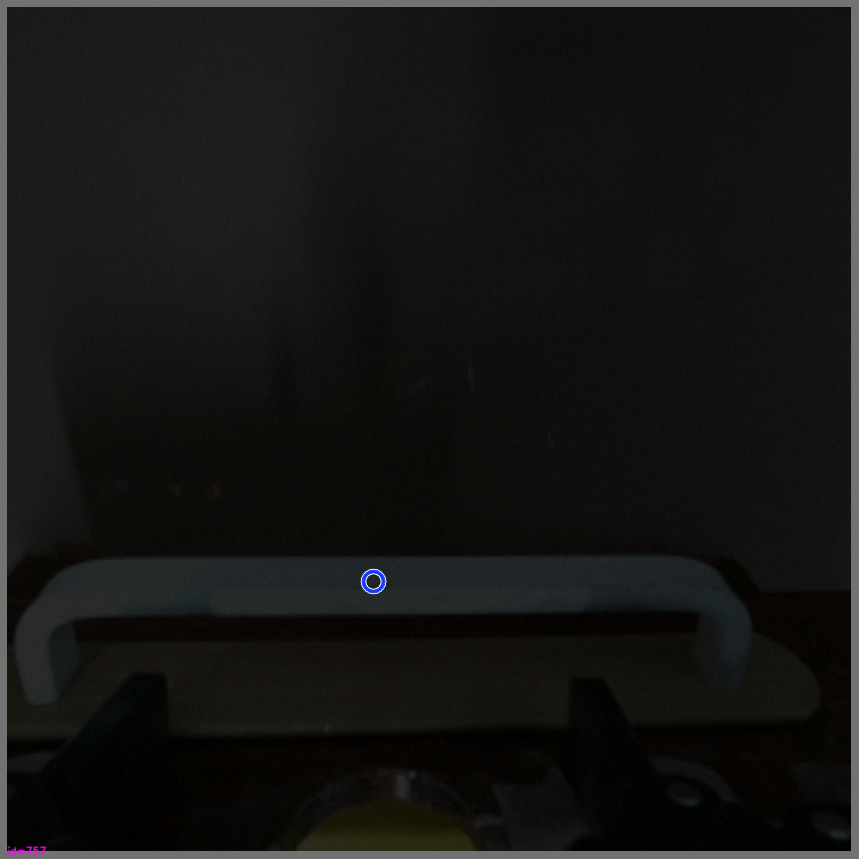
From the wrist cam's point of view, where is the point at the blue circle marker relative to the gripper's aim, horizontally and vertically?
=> right: 0.0 inches, up: 1.0 inches
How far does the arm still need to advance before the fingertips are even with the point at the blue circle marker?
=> 0.5 inches
